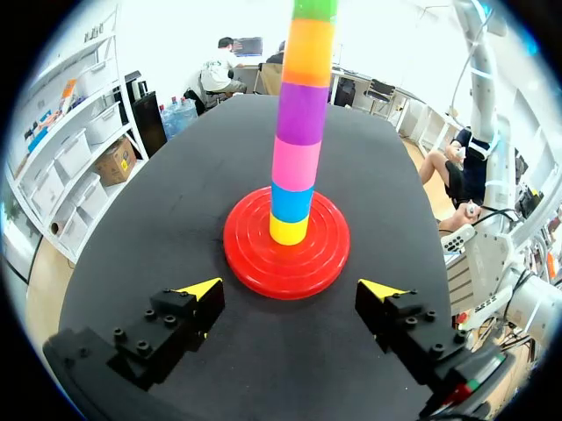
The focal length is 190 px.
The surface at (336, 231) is 2.2 centimetres above the table.
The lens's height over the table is 22.2 centimetres.
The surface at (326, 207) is 2.4 centimetres above the table.
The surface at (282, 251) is 2.3 centimetres above the table.
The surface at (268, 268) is 2.2 centimetres above the table.
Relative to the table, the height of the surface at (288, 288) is 2.0 centimetres.
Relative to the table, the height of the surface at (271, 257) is 2.3 centimetres.
